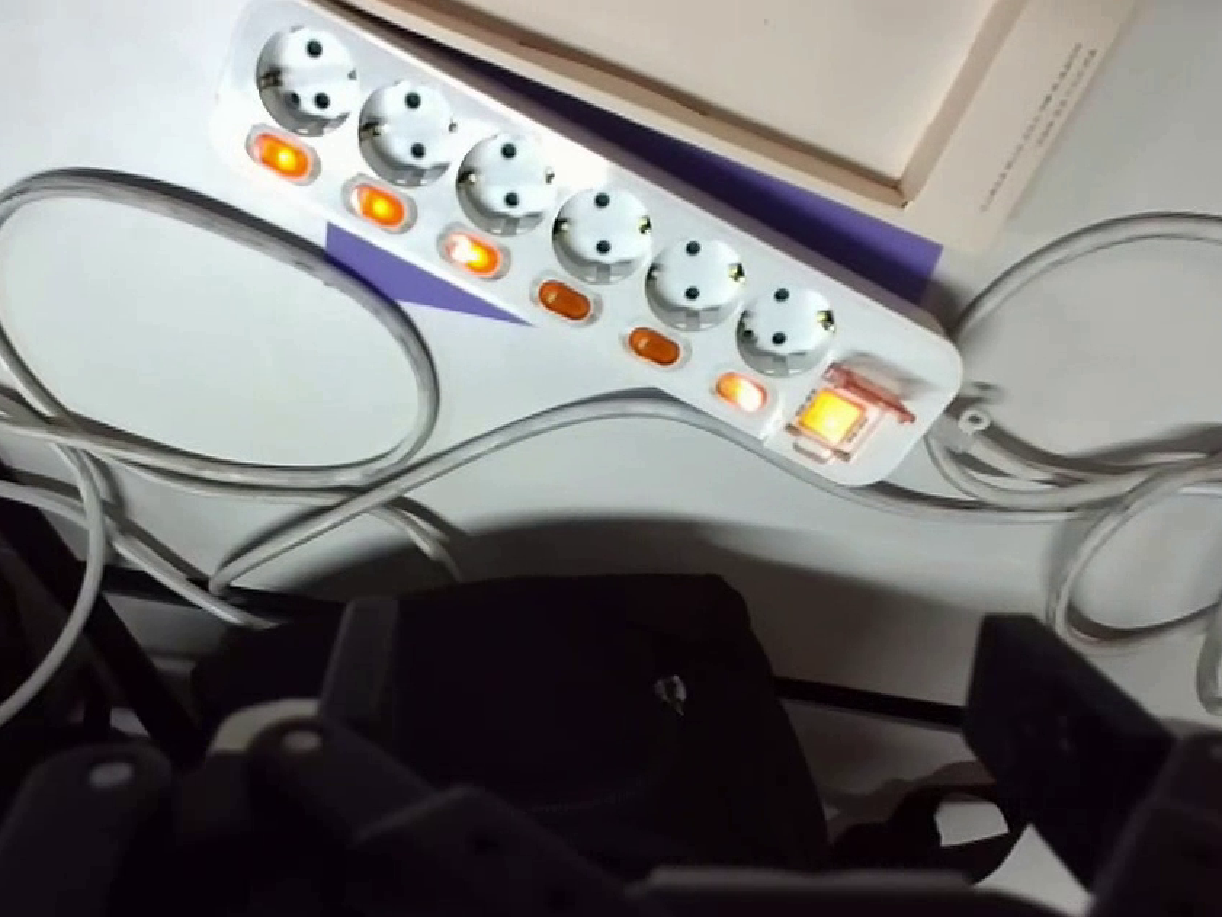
1. What is the real-world size of the power strip at column 436, row 167 at its longest?
1: 12.3 inches
2: 5.6 inches
1
2. Can the hand, opened 1 inch, get around the power strip at column 436, row 167?
1: Yes
2: No
2
3. what is distance of the power strip at column 436, row 167 to the camera
1: 30.3 inches
2: 16.8 inches
2
